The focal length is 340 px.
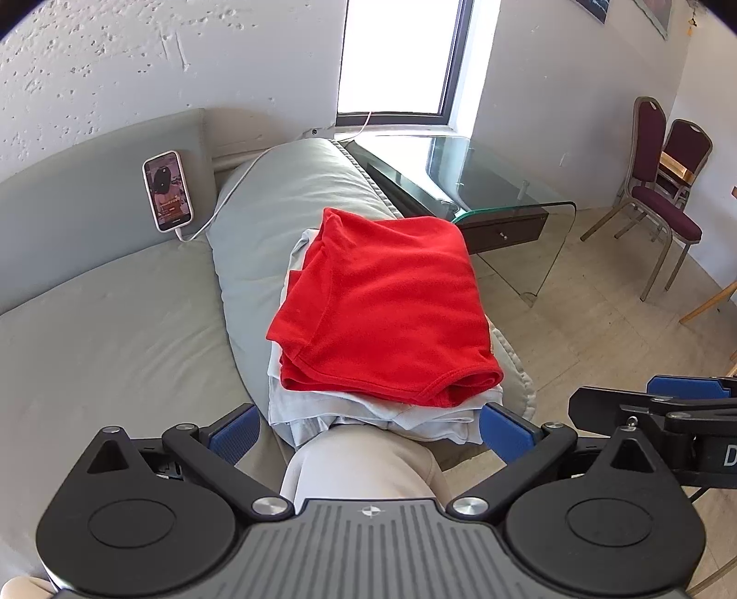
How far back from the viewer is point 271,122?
27.99 inches

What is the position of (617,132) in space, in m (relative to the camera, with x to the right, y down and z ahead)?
(1.436, -1.116, 1.379)

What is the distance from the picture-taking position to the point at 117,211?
0.521 m

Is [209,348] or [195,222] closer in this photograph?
[209,348]

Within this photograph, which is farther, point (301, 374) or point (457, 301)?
point (457, 301)

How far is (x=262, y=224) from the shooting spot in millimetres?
526

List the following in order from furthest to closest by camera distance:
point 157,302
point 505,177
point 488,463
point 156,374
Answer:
1. point 505,177
2. point 488,463
3. point 157,302
4. point 156,374

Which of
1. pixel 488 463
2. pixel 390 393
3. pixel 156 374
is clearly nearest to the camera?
pixel 390 393

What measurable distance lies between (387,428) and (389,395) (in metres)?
0.036

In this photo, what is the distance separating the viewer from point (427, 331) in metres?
0.314

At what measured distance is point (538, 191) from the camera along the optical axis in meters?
0.824

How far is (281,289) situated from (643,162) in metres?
1.807

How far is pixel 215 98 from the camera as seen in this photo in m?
0.598

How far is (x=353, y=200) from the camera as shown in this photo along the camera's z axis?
53.5cm

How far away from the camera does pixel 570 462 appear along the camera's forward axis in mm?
80

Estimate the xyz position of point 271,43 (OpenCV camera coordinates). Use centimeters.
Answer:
(-23.0, -63.5, 55.8)

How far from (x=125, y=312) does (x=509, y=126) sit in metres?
1.330

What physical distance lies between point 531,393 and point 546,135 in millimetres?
1327

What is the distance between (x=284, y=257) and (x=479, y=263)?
0.900 m

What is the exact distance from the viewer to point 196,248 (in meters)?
0.582

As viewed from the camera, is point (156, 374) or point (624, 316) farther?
point (624, 316)

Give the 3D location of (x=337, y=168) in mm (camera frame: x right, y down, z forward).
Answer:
(-66, -292, 602)

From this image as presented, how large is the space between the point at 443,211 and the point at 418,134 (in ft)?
1.575
